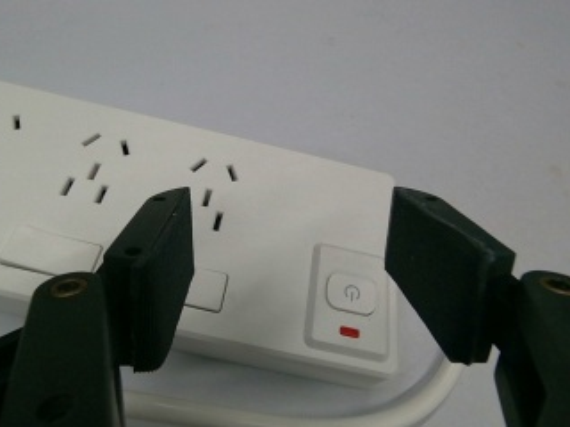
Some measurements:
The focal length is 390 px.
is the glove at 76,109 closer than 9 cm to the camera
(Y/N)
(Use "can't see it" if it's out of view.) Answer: can't see it
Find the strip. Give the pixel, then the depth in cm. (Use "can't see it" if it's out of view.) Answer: 66,196, 14 cm
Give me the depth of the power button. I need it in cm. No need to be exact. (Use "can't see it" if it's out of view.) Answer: About 13 cm.
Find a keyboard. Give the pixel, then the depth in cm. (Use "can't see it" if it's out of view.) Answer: can't see it
